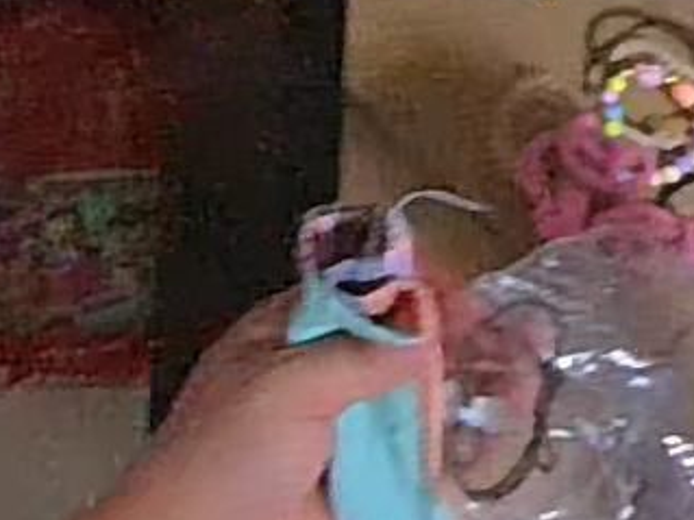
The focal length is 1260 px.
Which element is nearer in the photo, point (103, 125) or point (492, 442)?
point (492, 442)

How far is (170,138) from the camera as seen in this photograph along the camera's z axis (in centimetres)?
100.9

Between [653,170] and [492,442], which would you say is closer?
[492,442]

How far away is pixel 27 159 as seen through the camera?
935 mm

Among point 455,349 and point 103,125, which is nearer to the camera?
point 455,349

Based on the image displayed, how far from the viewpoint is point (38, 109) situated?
948 mm

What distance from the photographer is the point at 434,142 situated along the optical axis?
53.6cm

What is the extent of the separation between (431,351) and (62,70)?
63.9 cm

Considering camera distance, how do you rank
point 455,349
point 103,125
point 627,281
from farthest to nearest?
1. point 103,125
2. point 627,281
3. point 455,349

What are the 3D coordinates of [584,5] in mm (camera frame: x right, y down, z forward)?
(105, -113, 549)

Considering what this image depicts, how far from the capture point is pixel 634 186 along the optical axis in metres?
0.522

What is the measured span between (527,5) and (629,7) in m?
0.046

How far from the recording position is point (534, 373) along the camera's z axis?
0.377 m

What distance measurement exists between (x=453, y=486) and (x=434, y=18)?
0.231 m

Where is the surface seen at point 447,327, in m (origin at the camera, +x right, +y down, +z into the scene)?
(0.031, 0.021, 0.386)

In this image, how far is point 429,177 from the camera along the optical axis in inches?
21.11

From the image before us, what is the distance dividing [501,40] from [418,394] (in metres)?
0.211

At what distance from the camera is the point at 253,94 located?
3.347ft

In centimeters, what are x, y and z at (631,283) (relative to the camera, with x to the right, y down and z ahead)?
(11.8, 1.0, 51.5)

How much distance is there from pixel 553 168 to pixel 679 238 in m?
0.059

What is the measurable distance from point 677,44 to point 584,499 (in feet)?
0.784

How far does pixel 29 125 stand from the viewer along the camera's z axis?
3.090ft

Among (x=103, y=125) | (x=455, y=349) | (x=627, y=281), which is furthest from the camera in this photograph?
(x=103, y=125)
